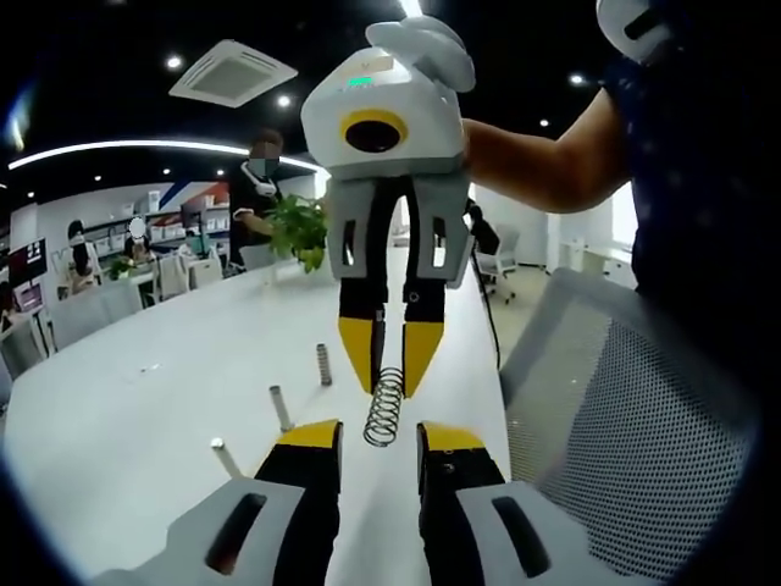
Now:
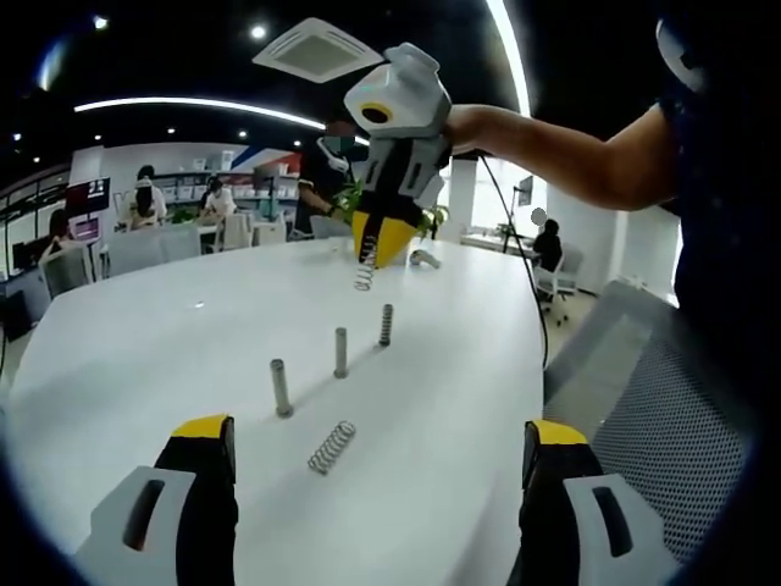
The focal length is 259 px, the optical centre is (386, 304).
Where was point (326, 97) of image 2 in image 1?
[244, 120]
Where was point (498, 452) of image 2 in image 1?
hidden
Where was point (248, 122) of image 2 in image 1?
[171, 158]
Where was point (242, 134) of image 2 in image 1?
[166, 172]
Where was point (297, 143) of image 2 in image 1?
[220, 172]
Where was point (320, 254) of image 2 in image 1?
[254, 288]
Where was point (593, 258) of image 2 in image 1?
[529, 231]
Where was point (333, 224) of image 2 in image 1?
[261, 252]
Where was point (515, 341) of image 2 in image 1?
[464, 345]
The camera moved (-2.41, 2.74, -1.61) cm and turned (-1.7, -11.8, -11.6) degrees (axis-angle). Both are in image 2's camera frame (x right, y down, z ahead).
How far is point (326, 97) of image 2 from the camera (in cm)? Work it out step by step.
Same point in image 1: (244, 120)
Lens distortion: too large to triangulate
Depth by eye ≈ 310.6 cm
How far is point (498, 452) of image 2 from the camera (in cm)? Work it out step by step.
Same point in image 1: hidden, so can't triangulate
Depth by eye ≈ 18.6 cm
